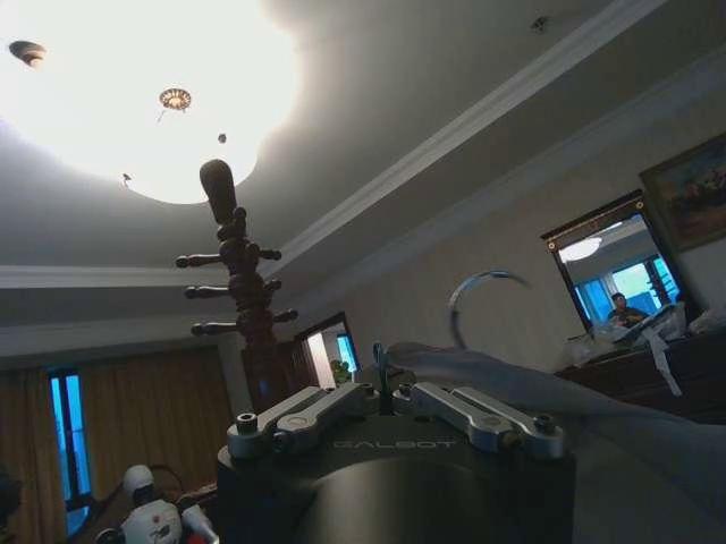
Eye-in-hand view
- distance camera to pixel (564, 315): 3.5 metres.
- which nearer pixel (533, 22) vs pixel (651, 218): Pixel (533, 22).
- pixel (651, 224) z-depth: 3.0 metres.
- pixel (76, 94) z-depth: 1.8 metres.
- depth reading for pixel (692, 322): 2.9 metres.
